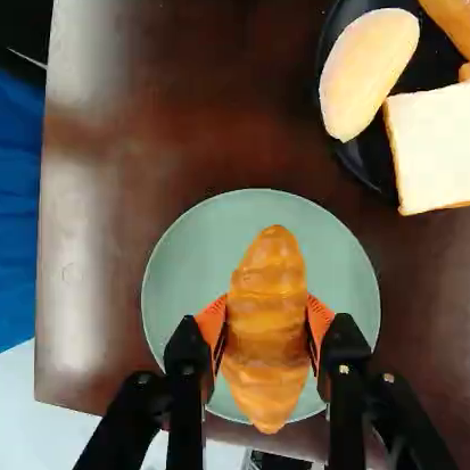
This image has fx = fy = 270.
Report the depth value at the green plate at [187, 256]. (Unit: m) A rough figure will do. 0.31 m
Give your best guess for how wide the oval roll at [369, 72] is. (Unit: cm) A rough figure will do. 6 cm
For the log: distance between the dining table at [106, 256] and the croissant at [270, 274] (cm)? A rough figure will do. 25 cm
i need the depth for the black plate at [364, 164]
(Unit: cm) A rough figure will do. 28 cm
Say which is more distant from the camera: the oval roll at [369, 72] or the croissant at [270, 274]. The oval roll
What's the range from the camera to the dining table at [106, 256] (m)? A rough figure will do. 0.33 m
